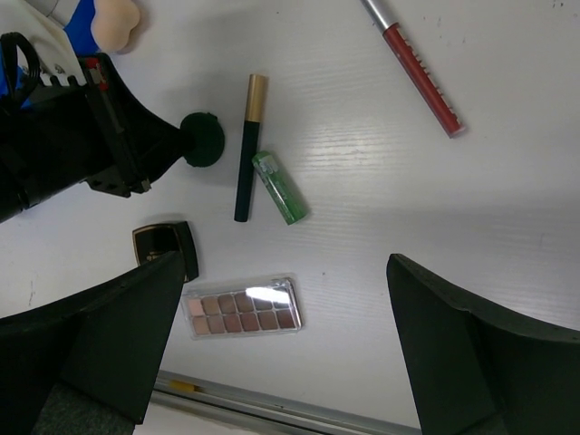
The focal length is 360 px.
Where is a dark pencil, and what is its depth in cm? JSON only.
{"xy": [258, 82], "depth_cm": 30.3}
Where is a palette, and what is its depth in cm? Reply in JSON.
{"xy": [263, 308], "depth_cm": 34.4}
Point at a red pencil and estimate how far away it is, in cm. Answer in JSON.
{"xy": [391, 31], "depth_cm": 25.5}
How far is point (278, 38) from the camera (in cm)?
30.0
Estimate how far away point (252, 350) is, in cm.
36.2
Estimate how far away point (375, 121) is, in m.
0.281
